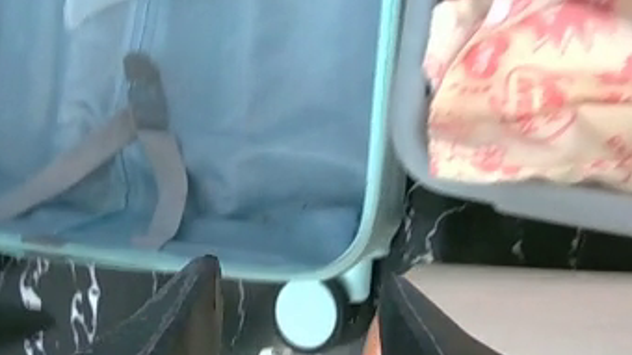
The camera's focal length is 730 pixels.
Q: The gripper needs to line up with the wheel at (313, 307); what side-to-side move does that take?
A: 1.0 cm to the right.
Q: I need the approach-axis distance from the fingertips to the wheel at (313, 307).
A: 15.9 cm.
